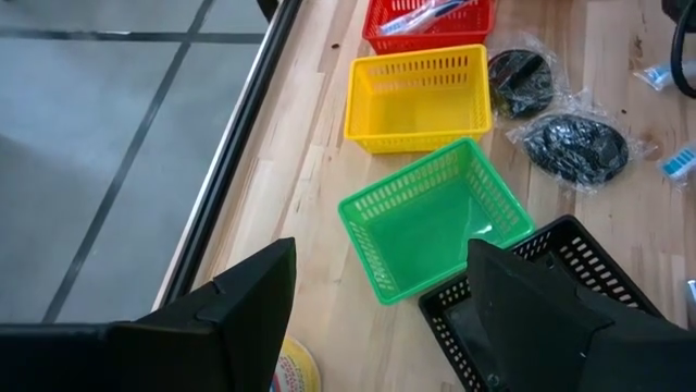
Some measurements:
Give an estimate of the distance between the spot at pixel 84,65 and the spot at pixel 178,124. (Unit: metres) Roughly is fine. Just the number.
1.0
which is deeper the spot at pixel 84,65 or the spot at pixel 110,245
spot at pixel 84,65
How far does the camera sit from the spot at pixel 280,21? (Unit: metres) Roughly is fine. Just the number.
0.5
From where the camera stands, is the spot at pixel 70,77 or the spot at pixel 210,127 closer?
spot at pixel 210,127
